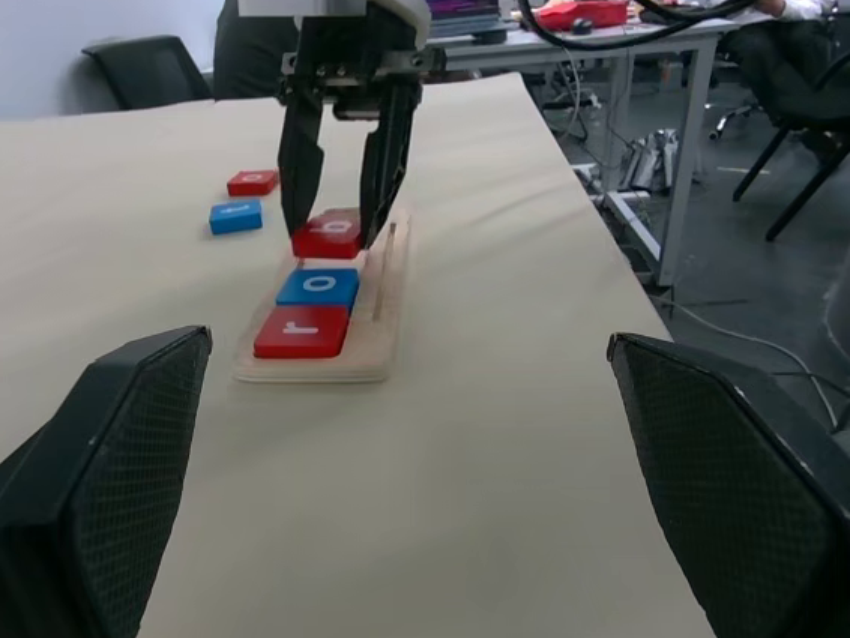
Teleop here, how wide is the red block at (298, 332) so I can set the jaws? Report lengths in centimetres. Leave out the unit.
3.7

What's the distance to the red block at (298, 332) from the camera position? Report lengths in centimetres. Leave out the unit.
25.0

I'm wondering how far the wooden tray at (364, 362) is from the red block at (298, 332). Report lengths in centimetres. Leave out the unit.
3.6

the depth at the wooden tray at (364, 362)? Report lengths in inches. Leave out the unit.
9.1

